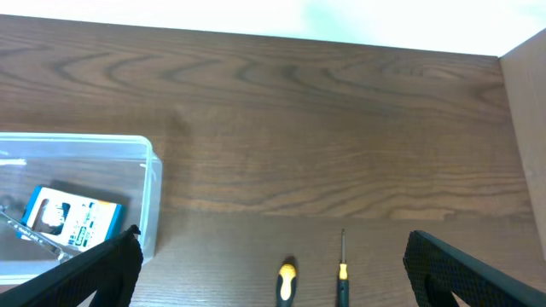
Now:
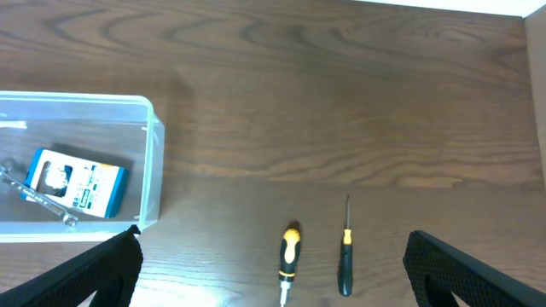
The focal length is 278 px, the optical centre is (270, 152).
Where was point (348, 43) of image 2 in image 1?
[338, 81]
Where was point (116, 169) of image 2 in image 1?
[113, 206]
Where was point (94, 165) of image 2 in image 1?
[92, 202]
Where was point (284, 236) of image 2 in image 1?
[280, 272]
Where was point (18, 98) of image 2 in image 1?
[21, 139]
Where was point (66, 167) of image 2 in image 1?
[64, 204]
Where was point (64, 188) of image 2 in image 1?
[60, 226]
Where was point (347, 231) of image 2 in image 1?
[343, 266]
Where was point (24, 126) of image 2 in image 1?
[24, 163]
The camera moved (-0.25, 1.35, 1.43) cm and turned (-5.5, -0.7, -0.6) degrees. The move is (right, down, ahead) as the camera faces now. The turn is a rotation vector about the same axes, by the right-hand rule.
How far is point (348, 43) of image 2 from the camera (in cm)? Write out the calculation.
Match in image 1: (338, 81)
Lens distortion: small
With the camera's turn undone = (338, 81) rotated by (5.5, 0.7, 0.6) degrees = (345, 52)
Shift in y = 52 - 43 = 9 px, too small to triangulate
Depth by eye ≈ 51.5 cm
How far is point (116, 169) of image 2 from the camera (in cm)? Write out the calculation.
Match in image 1: (113, 206)
Lens distortion: small
With the camera's turn undone = (113, 206) rotated by (5.5, 0.7, 0.6) degrees = (119, 177)
Shift in y = 177 - 169 = 8 px, too small to triangulate
Depth by eye ≈ 42.3 cm
